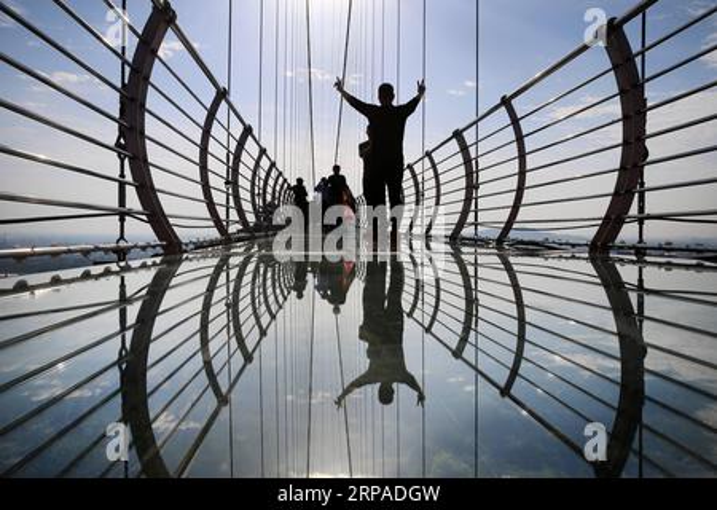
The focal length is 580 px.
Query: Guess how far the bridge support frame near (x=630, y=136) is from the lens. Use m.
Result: approx. 3.77 m
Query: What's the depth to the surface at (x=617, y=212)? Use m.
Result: approx. 3.99 m
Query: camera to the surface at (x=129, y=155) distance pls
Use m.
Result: approx. 3.57 m
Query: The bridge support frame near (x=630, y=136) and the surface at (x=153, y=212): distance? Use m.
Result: approx. 3.17 m
